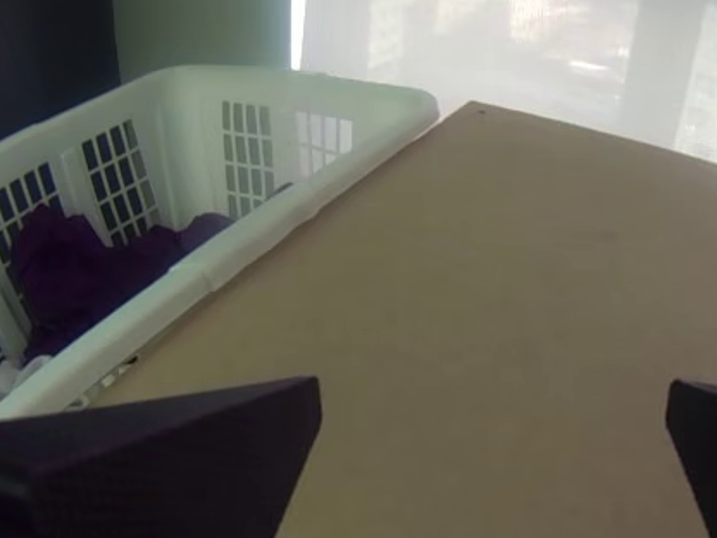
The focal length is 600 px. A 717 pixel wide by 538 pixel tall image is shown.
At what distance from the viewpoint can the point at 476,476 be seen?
232mm

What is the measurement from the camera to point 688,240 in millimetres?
373

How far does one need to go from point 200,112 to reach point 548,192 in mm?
468

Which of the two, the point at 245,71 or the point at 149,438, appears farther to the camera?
the point at 245,71

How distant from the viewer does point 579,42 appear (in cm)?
69.4

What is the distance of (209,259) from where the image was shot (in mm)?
330

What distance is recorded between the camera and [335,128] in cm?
62.2

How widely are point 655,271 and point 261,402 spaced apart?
325mm

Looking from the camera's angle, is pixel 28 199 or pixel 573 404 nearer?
pixel 573 404

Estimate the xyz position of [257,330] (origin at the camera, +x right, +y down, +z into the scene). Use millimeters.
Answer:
(-54, 32, 312)

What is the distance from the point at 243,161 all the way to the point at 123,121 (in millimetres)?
162

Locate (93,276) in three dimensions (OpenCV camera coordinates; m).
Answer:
(-0.300, 0.011, 0.623)

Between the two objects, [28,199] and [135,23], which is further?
[135,23]

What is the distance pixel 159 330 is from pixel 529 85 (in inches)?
25.04

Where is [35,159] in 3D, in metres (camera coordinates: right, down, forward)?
(-0.367, -0.113, 0.587)

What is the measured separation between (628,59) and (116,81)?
1.099m

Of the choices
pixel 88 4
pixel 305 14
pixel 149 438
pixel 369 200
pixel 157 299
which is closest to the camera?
pixel 149 438

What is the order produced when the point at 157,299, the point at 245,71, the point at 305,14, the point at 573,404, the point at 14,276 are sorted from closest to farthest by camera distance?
the point at 573,404 → the point at 157,299 → the point at 14,276 → the point at 245,71 → the point at 305,14

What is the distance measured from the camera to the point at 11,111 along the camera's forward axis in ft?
3.410

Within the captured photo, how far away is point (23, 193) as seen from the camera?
58.4cm

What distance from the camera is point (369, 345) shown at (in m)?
0.300

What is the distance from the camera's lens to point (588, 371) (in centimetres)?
27.8

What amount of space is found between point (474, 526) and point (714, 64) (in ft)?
2.187
